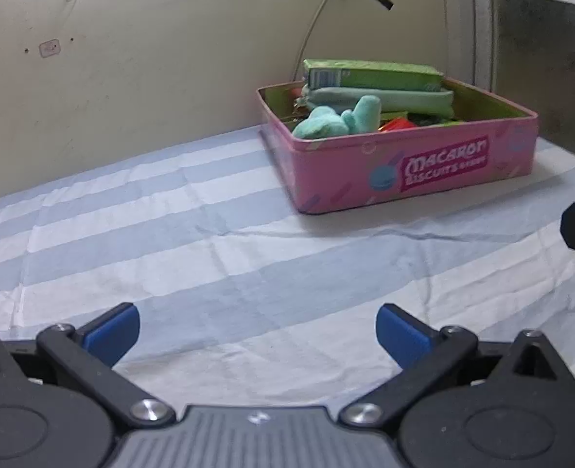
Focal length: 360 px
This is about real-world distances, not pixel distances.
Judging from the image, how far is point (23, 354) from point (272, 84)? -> 54.1 cm
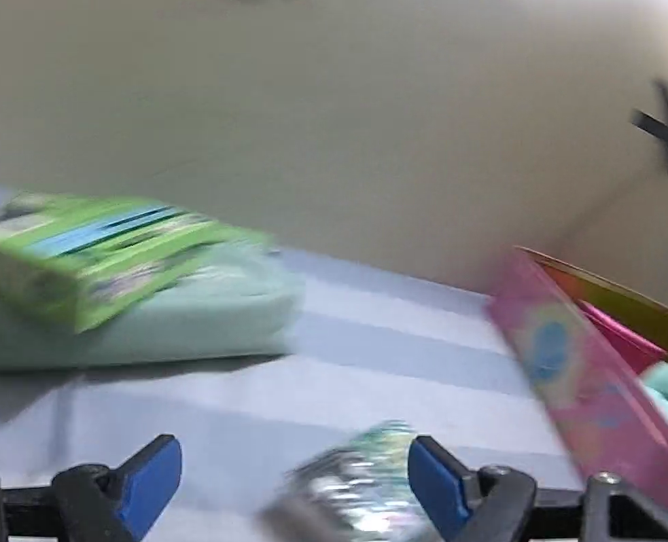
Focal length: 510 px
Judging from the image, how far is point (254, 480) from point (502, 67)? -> 39.6 cm
